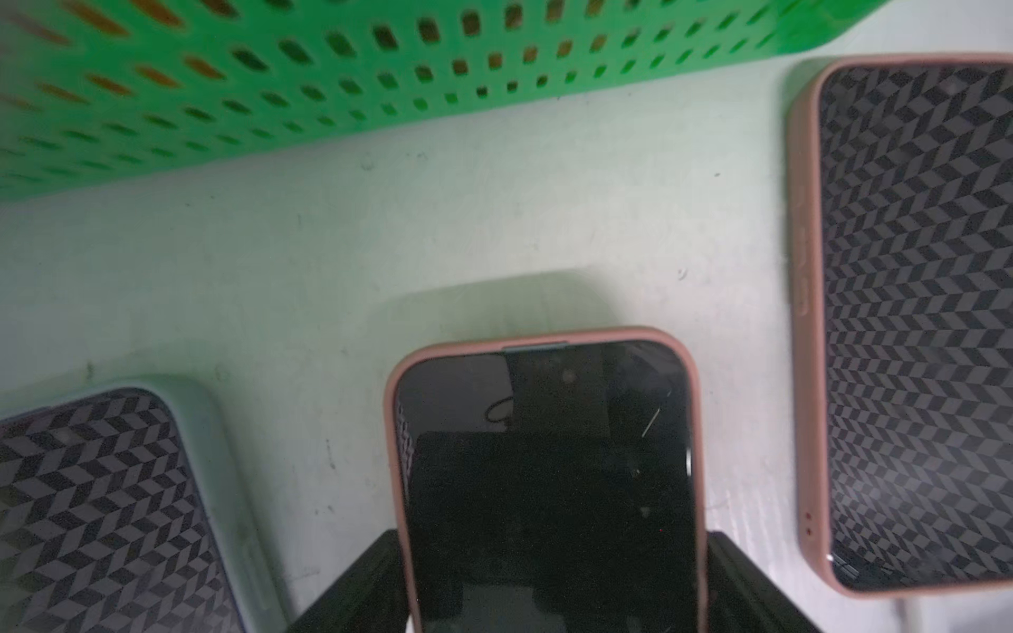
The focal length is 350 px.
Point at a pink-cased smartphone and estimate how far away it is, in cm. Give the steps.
Position in the image: (898, 124)
Endpoints: (900, 55), (900, 595)
Apparent size = 595 - 55 = 540 px
Physical size ≈ 14.4 cm
Distance from the camera = focal length × physical size / apparent size = 350 × 14.4 / 540 = 9.3 cm
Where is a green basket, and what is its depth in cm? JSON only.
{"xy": [139, 86], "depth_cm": 6.7}
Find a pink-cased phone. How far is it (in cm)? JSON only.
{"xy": [445, 352], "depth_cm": 8.1}
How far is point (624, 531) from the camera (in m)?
0.076
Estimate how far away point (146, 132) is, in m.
0.080
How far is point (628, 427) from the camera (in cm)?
7.6
